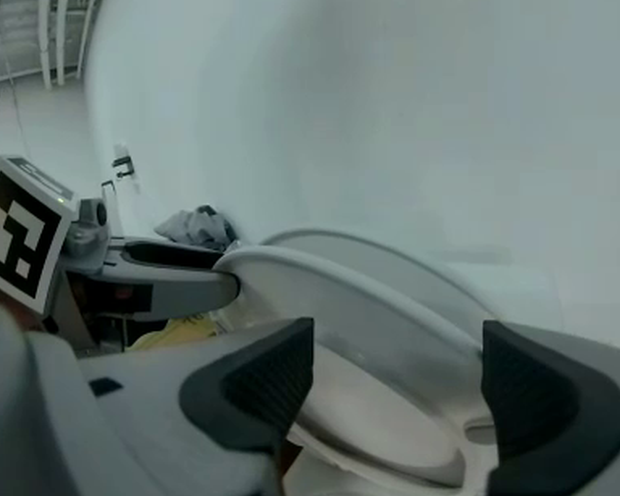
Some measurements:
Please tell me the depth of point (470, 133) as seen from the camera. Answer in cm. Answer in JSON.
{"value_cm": 23.8}

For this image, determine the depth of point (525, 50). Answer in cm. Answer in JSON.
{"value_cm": 14.4}

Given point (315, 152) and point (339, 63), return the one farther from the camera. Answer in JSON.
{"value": "point (315, 152)"}

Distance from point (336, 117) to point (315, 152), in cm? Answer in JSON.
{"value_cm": 7.9}

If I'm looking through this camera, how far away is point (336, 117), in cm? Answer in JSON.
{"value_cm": 35.8}

